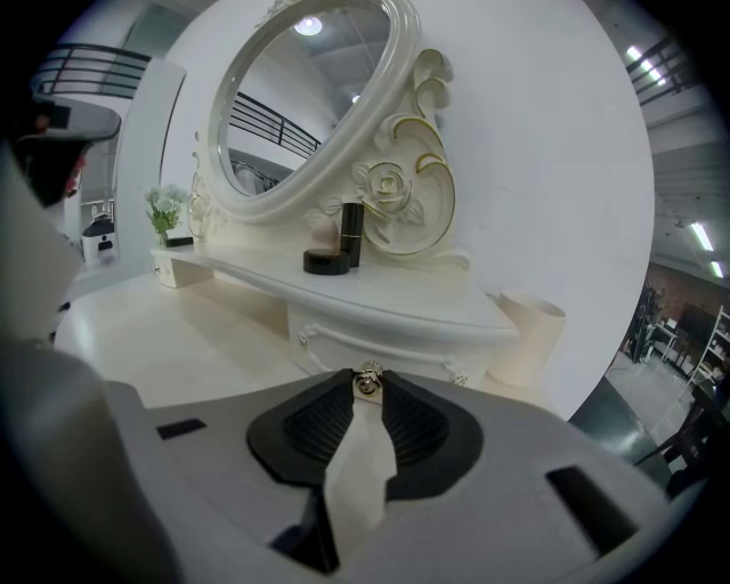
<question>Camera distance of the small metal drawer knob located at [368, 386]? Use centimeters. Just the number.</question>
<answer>10.1</answer>
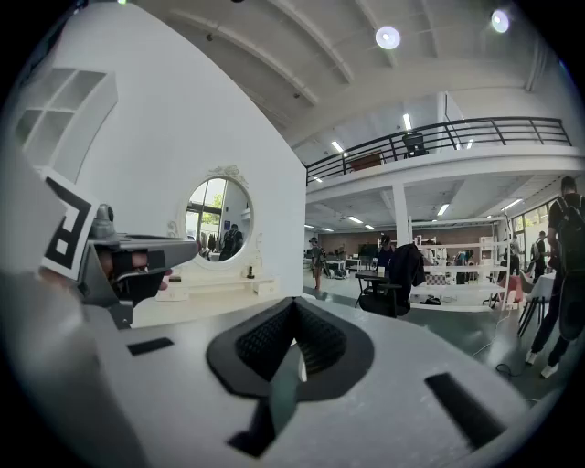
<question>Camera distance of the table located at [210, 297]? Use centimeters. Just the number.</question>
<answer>67.3</answer>
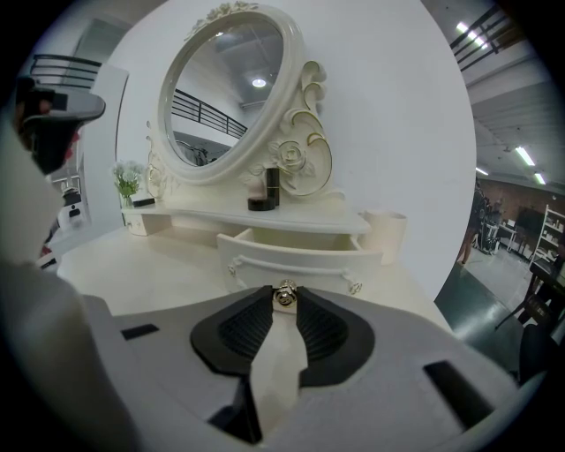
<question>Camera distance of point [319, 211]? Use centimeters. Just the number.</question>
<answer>22.7</answer>
